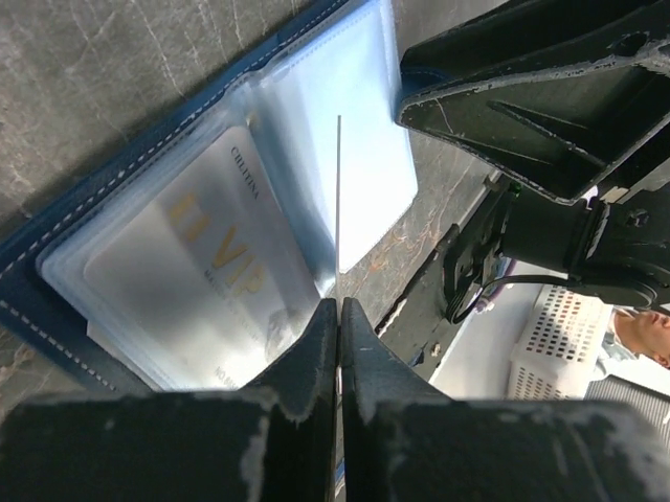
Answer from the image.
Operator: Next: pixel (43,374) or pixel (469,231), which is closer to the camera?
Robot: pixel (43,374)
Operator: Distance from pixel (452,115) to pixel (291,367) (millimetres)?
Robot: 123 mm
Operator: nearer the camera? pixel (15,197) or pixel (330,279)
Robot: pixel (15,197)
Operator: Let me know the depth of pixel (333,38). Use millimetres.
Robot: 142 mm
